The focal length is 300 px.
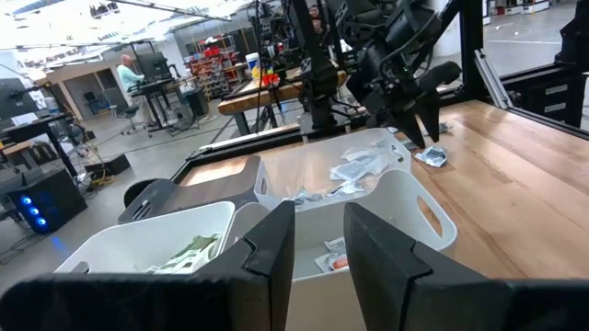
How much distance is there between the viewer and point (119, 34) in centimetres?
425.2

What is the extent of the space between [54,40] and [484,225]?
5387 millimetres

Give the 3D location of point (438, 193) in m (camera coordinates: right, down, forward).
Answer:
(0.196, 0.035, 0.411)

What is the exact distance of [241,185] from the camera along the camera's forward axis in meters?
0.498

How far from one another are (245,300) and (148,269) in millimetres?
426

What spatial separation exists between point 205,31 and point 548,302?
513.3cm

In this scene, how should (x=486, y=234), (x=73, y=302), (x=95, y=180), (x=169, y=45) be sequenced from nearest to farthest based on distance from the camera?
(x=73, y=302), (x=486, y=234), (x=95, y=180), (x=169, y=45)

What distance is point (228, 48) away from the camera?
455.3 centimetres

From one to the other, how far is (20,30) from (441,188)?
5.437 metres

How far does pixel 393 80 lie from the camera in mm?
491

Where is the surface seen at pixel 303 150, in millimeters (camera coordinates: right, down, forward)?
(14, -40, 659)

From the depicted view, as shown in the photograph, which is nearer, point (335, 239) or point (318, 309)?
point (318, 309)

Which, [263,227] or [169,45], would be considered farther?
[169,45]

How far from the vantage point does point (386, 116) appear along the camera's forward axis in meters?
0.536

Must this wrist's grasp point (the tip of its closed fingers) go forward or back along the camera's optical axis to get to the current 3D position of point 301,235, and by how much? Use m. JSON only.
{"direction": "forward", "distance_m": 0.258}

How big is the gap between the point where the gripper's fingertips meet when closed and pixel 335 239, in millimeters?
271

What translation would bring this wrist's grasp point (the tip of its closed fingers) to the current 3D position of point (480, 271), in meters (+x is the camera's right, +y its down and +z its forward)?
(0.162, 0.078, 0.167)

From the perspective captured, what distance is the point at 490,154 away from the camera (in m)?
0.468

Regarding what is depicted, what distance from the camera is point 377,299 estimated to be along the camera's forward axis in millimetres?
76

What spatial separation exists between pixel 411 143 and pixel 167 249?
45.6 cm

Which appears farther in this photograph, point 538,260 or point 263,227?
point 538,260

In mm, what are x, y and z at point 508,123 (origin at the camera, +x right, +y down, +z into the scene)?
(395, -84, 551)

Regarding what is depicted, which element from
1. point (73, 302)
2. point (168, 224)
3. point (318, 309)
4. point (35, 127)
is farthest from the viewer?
point (35, 127)

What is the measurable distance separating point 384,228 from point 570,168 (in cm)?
44.1

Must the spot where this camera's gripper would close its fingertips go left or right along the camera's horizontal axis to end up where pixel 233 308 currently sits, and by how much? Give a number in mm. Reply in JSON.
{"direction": "left", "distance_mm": 18}

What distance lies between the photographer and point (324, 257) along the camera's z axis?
348mm

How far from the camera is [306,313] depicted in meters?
0.236
